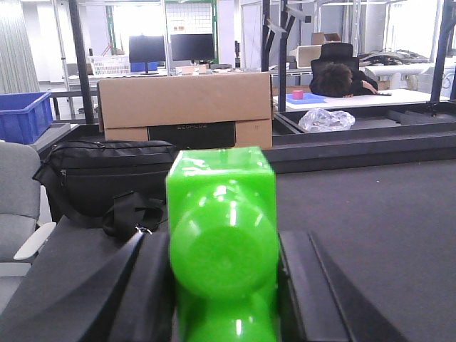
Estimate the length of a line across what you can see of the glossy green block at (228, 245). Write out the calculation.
Physical size ≈ 2.7 cm
Edge pixels: (170, 249), (279, 243)
Size in pixels = √((279 − 170)² + (249 − 243)²) = 109 px
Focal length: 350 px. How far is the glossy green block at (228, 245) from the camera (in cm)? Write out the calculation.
Distance from the camera = focal length × physical size / size in pixels = 350 × 2.7 / 109 = 8.7 cm
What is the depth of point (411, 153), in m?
1.03
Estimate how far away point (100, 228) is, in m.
0.75
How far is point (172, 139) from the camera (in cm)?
94.8
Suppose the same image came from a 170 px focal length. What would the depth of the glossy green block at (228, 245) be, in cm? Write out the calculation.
Distance from the camera = focal length × physical size / size in pixels = 170 × 2.7 / 109 = 4.2 cm
